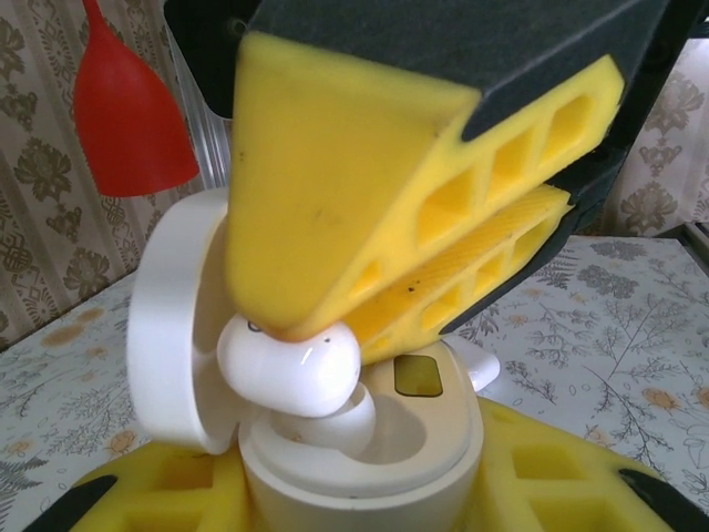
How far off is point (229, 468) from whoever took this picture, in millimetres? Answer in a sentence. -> In this image, the depth of point (229, 468) is roughly 63 millimetres.
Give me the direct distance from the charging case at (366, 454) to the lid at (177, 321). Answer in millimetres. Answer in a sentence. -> The charging case at (366, 454) and the lid at (177, 321) sit about 32 millimetres from each other.
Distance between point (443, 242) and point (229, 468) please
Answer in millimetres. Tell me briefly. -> Straight-line distance, point (443, 242) to point (229, 468): 45 millimetres.
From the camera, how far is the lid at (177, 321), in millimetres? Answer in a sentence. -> The lid at (177, 321) has a depth from the camera of 56 millimetres.
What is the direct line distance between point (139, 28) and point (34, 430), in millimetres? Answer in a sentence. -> From point (139, 28) to point (34, 430) it is 548 millimetres.
